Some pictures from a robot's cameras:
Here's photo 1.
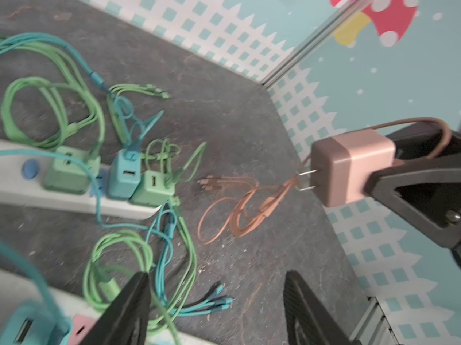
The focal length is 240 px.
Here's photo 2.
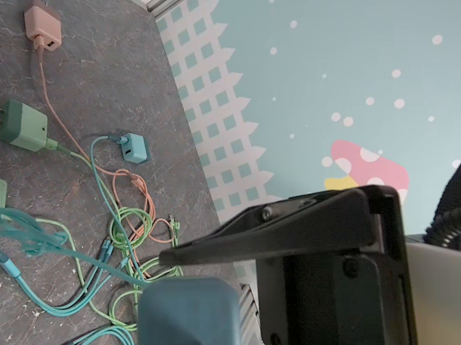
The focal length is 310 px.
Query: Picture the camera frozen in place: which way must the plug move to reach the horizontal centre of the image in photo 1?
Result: Right
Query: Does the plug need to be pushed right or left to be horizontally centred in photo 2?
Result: Right
